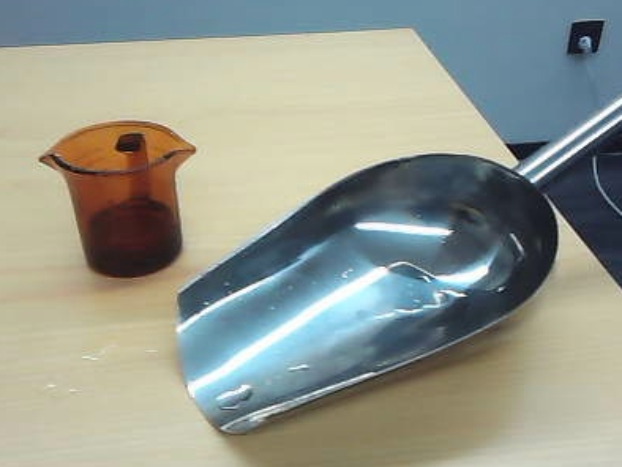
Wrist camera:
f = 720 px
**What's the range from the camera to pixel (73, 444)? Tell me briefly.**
It's 28 cm away.

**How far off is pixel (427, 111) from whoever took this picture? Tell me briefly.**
Its depth is about 55 cm.

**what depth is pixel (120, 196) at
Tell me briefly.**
Roughly 34 cm from the viewpoint.

